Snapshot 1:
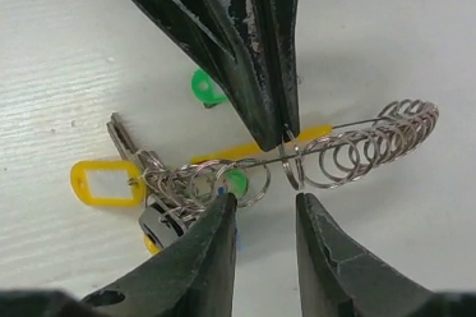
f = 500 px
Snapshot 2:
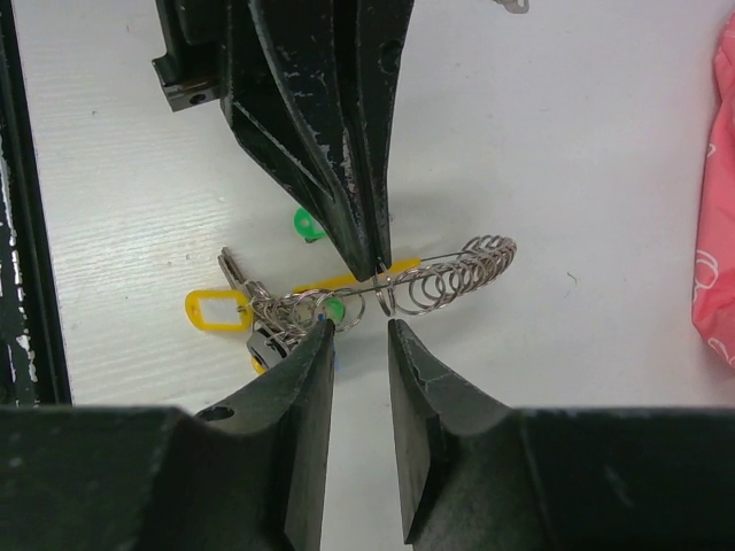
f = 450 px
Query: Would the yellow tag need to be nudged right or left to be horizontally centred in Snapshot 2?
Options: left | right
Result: right
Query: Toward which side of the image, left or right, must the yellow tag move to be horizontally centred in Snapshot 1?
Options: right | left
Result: right
